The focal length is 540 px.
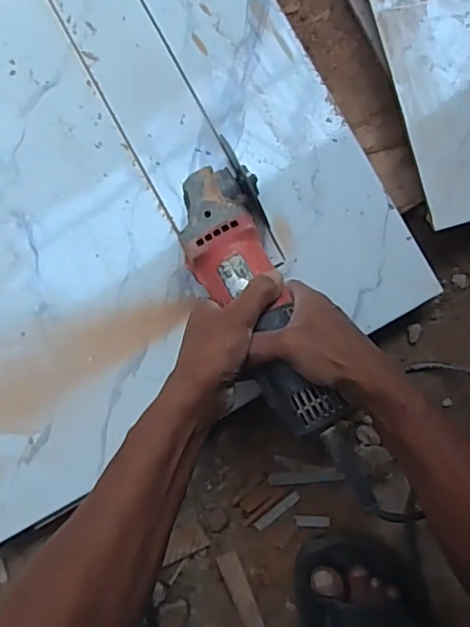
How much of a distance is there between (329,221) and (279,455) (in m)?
0.240

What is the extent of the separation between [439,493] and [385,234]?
253 millimetres

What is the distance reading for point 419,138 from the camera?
48.8 cm

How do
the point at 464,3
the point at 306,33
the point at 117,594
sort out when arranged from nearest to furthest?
1. the point at 117,594
2. the point at 464,3
3. the point at 306,33

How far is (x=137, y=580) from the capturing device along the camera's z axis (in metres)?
0.342

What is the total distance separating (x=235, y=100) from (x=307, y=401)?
30.6 cm

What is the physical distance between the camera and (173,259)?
53.0cm

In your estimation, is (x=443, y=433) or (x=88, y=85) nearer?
(x=443, y=433)

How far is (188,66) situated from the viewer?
53.6cm

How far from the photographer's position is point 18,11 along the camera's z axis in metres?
0.564

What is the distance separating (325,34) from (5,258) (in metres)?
0.398

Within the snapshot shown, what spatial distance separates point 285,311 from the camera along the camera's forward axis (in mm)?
435

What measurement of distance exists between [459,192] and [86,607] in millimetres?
433

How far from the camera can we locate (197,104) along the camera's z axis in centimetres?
53.2

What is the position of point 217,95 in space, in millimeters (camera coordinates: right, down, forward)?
(-14, -216, 531)

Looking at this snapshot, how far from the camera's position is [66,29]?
553 millimetres

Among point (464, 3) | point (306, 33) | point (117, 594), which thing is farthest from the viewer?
point (306, 33)

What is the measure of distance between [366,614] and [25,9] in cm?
66.7

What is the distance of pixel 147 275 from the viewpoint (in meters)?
0.531

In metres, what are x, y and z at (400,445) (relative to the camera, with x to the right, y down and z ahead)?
(0.119, 0.094, 0.373)

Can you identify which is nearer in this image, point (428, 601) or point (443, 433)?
point (443, 433)

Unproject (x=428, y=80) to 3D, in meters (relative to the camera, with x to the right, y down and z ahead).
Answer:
(0.187, -0.224, 0.490)
